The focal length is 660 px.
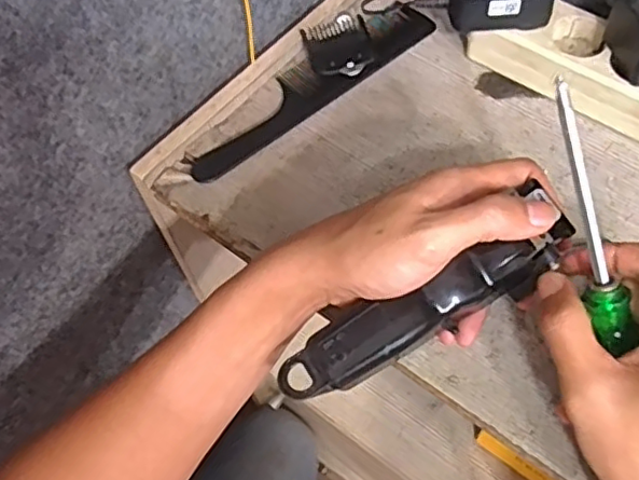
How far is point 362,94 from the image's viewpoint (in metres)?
0.478

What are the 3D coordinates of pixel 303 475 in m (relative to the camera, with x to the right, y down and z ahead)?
(-0.018, 0.270, 0.762)

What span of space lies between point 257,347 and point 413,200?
12.1 centimetres

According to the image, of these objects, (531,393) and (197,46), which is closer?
(531,393)

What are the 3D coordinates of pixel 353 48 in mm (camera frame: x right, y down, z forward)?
(27, -144, 501)

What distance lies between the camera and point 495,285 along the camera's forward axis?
340 mm

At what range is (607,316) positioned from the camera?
30.4 centimetres

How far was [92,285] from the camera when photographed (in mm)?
498

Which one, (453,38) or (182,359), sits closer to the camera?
(182,359)

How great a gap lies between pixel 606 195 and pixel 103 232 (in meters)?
0.342

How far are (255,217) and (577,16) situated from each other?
26.3cm

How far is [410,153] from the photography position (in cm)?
45.3

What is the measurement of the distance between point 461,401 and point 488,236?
0.101 metres

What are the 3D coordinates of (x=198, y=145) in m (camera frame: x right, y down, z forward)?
(-0.081, -0.065, 0.466)

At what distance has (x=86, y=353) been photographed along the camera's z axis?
53.4 centimetres

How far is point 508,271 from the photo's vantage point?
13.24 inches

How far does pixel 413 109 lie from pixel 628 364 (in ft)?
0.810

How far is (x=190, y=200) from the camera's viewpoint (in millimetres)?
448

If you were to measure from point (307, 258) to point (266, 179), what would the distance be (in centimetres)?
11.9

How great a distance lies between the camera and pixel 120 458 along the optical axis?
1.201 feet

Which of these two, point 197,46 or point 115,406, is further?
point 197,46

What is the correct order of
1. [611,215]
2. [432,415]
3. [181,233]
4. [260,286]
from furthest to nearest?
1. [432,415]
2. [181,233]
3. [611,215]
4. [260,286]

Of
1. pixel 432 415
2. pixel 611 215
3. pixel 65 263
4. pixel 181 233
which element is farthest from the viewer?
pixel 432 415
